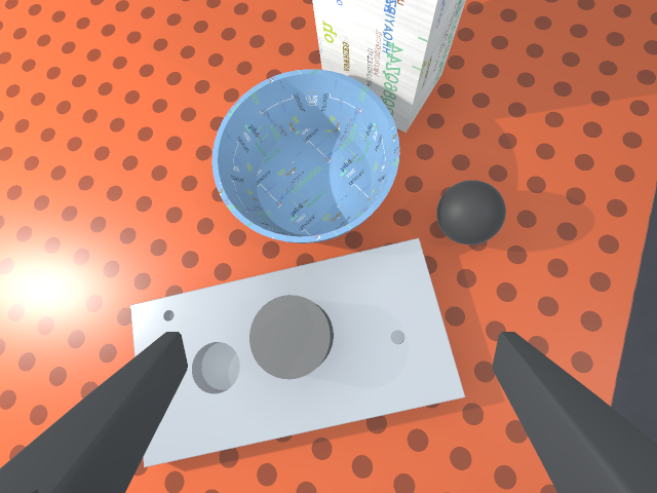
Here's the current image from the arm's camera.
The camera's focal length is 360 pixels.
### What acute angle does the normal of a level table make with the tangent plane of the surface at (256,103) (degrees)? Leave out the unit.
12

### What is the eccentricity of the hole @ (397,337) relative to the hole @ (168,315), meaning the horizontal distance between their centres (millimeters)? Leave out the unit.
154

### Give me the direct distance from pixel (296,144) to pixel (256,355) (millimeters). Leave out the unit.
162

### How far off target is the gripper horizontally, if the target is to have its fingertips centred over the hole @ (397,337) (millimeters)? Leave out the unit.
31

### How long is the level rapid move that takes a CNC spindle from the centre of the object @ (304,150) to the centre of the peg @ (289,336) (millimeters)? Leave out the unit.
115

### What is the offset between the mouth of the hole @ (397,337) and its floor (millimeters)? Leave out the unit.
4

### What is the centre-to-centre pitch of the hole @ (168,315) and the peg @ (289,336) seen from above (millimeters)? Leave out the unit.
90

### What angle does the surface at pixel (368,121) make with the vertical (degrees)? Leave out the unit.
15

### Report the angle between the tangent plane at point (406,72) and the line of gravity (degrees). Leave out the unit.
0

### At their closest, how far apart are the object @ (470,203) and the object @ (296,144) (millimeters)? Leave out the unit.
36

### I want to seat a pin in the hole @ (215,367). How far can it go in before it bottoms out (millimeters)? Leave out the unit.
15

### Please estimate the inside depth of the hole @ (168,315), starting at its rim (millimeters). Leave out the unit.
8

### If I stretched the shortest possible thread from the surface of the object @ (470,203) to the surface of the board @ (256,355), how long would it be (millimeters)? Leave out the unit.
16

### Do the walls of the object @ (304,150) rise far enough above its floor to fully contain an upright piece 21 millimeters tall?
yep

